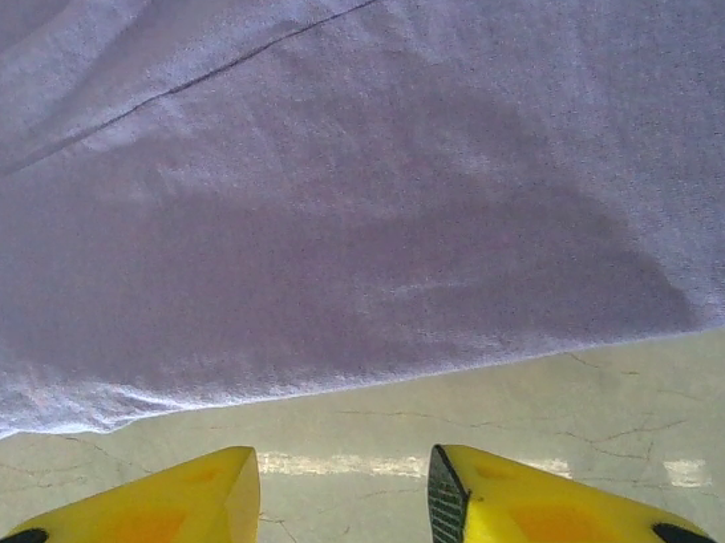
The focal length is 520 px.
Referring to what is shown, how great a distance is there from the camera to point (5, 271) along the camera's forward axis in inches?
7.38

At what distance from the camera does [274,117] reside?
152mm

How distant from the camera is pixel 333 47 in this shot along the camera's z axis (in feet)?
0.473

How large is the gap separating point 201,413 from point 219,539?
0.113 meters

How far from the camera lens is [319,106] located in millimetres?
148

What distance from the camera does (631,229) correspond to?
132mm

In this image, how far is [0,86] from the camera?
177 mm

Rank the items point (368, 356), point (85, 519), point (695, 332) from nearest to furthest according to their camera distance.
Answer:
point (85, 519), point (695, 332), point (368, 356)

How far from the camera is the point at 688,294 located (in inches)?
5.14

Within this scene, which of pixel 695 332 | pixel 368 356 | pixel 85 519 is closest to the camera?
pixel 85 519

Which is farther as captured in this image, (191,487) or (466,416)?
(466,416)

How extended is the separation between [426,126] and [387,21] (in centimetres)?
3.0

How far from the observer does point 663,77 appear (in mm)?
125

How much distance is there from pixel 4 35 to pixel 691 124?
21.1 cm

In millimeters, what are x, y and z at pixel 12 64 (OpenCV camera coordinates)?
(-121, -72, 174)

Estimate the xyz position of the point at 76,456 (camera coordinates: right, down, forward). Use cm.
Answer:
(-10.9, 7.0, 19.1)

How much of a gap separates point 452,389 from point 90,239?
0.130 metres

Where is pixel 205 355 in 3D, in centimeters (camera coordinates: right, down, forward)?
(-5.2, 2.8, 16.9)

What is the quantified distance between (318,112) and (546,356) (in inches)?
3.62

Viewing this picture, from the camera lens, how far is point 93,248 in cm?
17.5

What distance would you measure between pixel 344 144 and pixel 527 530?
0.359ft

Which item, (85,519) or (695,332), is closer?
(85,519)
